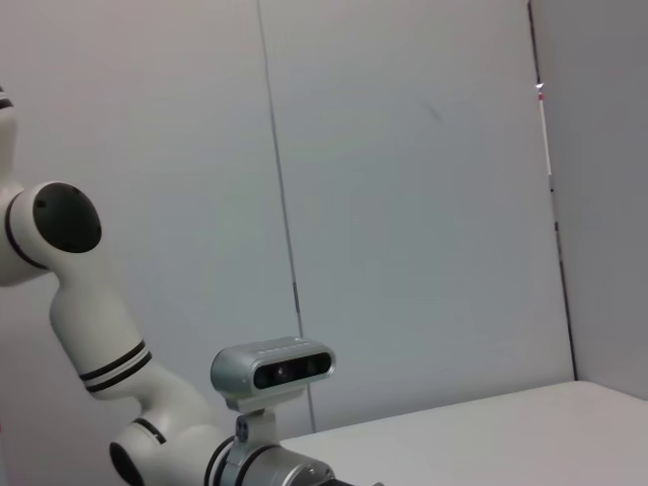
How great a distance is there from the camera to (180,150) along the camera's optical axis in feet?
2.794

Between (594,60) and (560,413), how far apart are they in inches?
18.57

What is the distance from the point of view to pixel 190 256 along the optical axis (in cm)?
85.8

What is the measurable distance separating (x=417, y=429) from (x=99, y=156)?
563mm

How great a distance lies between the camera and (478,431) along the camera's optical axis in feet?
2.599

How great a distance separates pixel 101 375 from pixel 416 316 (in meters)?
0.545

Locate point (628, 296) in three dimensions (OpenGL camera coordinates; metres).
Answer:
(0.396, -0.069, -0.825)

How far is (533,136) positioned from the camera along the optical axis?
3.115 ft

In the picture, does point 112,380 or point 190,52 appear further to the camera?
point 190,52

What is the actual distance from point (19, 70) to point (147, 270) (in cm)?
30.8

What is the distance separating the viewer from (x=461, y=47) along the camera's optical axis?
92.8cm

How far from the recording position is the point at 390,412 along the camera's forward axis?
36.03 inches

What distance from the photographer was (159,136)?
84.6cm

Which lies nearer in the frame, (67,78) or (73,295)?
(73,295)

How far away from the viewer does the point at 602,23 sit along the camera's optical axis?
79.4 cm

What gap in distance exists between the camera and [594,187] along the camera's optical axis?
859 millimetres

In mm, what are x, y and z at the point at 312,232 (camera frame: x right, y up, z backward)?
(-27, 18, -892)

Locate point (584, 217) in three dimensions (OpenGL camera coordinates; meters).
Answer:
(0.367, 0.040, -0.893)

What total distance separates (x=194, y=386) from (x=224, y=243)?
20.4 centimetres

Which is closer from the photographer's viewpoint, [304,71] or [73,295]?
[73,295]

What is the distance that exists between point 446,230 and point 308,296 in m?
0.232
